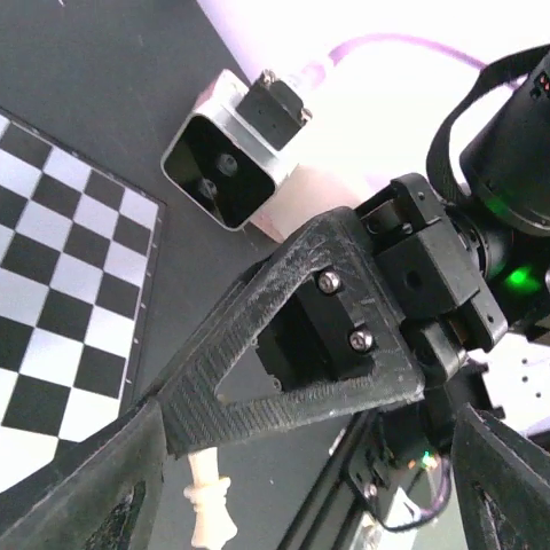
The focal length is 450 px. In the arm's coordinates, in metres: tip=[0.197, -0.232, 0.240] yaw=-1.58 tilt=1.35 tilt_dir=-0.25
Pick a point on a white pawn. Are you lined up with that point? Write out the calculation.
White pawn: pixel (215, 527)
Where the gripper would land, going straight down: (193, 484)
Offset right in the picture ≈ 0.010 m
Offset up in the picture ≈ -0.008 m
Picture right, in the arm's axes = (cos(yaw), sin(yaw)) = (cos(-1.58), sin(-1.58)) = (-0.009, -1.000)
Picture up, in the arm's axes = (-sin(yaw), cos(yaw)) = (1.000, -0.009)
Move = offset right * picture right + offset up * picture up = 0.010 * (-0.009, -1.000) + (-0.008) * (1.000, -0.009) = (-0.008, -0.010) m
New position = tip + move = (0.197, -0.232) + (-0.008, -0.010) = (0.189, -0.242) m
Length of the move = sqrt((-0.008)^2 + (-0.010)^2) = 0.013 m
Lined up (within 0.02 m)? 0.013 < 0.02, so yes
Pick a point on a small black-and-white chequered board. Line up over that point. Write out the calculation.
Small black-and-white chequered board: pixel (47, 241)
Where the gripper would land, going straight down: (193, 484)
Offset right in the picture ≈ -0.050 m
Offset up in the picture ≈ 0.197 m
Picture right, in the arm's axes = (cos(yaw), sin(yaw)) = (cos(-1.58), sin(-1.58)) = (-0.009, -1.000)
Picture up, in the arm's axes = (-sin(yaw), cos(yaw)) = (1.000, -0.009)
Move = offset right * picture right + offset up * picture up = -0.050 * (-0.009, -1.000) + 0.197 * (1.000, -0.009) = (0.197, 0.048) m
New position = tip + move = (0.197, -0.232) + (0.197, 0.048) = (0.394, -0.184) m
Length of the move = sqrt(0.197^2 + 0.048^2) = 0.203 m
Lined up before moving (within 0.02 m)? 0.203 >= 0.02, so no
